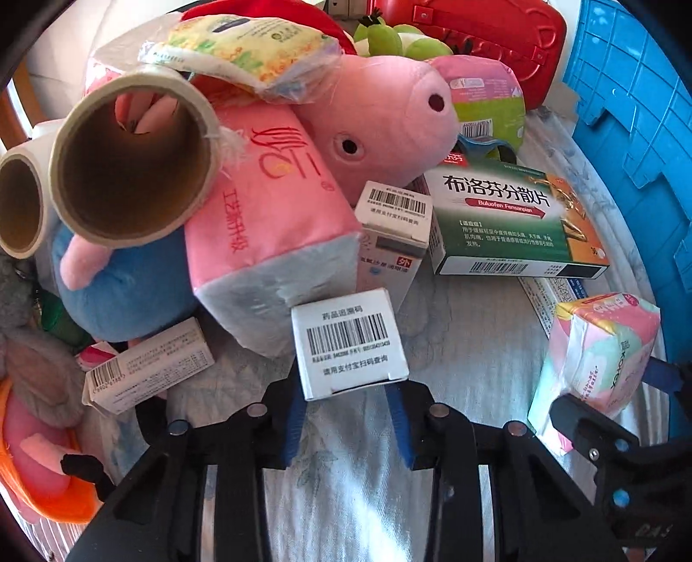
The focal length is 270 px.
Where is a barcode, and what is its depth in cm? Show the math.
Pixel: (350, 341)
Opposite edges: (309, 342), (385, 326)
Size in the image = sqrt((385 - 309)**2 + (342 - 326)**2) = 78 px
Actual size ~ 2.1 cm
Depth = focal length * actual size / size in the image = 270 * 2.1 / 78 = 7.3 cm
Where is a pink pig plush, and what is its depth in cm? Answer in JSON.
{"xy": [371, 126], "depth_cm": 9.4}
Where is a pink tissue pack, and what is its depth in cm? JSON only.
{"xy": [268, 207], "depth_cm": 6.2}
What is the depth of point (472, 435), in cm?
6.1
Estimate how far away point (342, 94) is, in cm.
8.7
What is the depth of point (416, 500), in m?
0.099
